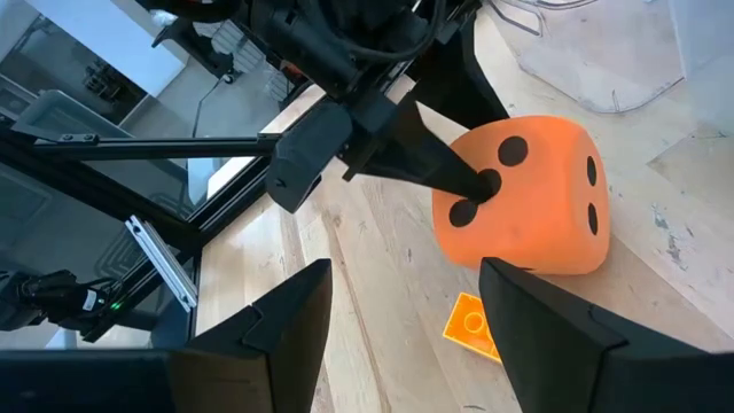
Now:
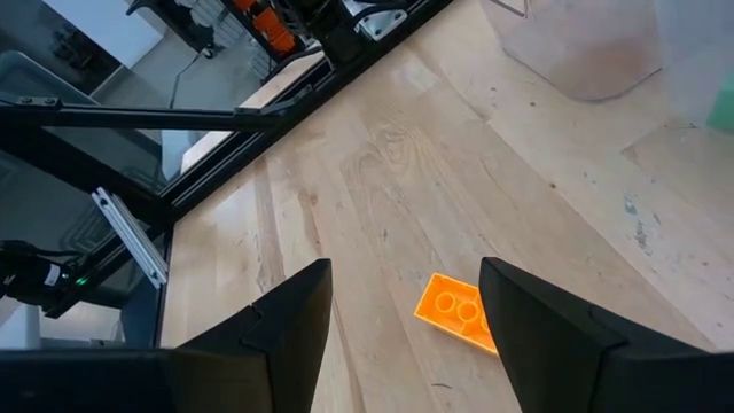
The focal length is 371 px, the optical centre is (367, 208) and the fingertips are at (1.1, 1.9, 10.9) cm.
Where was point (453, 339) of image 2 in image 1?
[484, 360]
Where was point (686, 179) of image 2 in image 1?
[719, 190]
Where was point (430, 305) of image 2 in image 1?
[459, 326]
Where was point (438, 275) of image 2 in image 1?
[465, 295]
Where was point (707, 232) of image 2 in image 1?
out of view
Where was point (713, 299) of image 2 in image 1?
out of view
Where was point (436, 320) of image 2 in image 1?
[465, 341]
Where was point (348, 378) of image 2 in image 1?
[378, 399]
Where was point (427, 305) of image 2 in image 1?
[455, 326]
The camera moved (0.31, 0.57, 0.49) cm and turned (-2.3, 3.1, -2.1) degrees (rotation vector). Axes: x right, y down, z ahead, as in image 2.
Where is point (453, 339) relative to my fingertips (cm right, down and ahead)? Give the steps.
In image 1: (484, 360)
Lens distortion: small
Without the rotation = (484, 360) rotated by (2.3, -3.1, 2.1) degrees = (455, 344)
Shift in y = 344 - 339 = 5 px, too small to triangulate
Estimated depth ≈ 24.2 cm
Right of the camera = (x - centre x) · depth / focal length = (453 - 367) · 24.2 / 371 = 5.6 cm
Down from the camera = (y - centre y) · depth / focal length = (339 - 208) · 24.2 / 371 = 8.5 cm
Offset = (right, down, depth) - fingertips = (5.6, 8.5, 24.2) - (1.1, 1.9, 10.9) = (4.5, 6.6, 13.3) cm
Between the fingers? no
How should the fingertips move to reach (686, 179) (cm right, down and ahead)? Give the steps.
In image 1: (719, 190)
Lens distortion: small
Without the rotation = (719, 190) rotated by (2.3, -3.1, 2.1) degrees = (684, 188)
Shift in y = 188 - 179 = 9 px, too small to triangulate
Estimated depth ≈ 21.7 cm
Right of the camera ≈ 18.9 cm
Down from the camera ≈ -1.7 cm
Offset = (right, down, depth) - fingertips = (18.9, -1.7, 21.7) - (1.1, 1.9, 10.9) = (17.8, -3.6, 10.8) cm
Between the fingers? no
